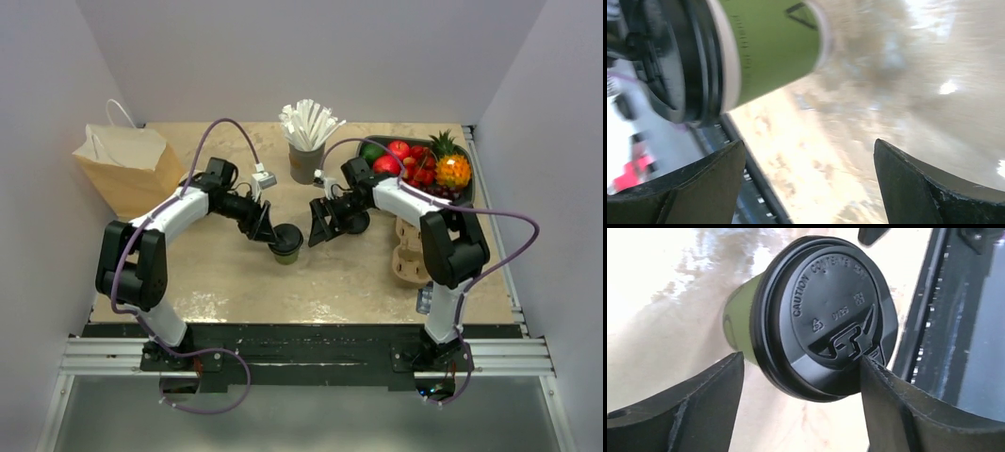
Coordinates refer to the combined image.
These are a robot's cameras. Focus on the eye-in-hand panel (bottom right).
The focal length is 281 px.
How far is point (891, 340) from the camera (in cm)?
16.0
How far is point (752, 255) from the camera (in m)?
0.24
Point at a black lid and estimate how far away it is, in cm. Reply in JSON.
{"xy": [830, 316], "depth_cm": 14.0}
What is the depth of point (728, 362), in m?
0.13
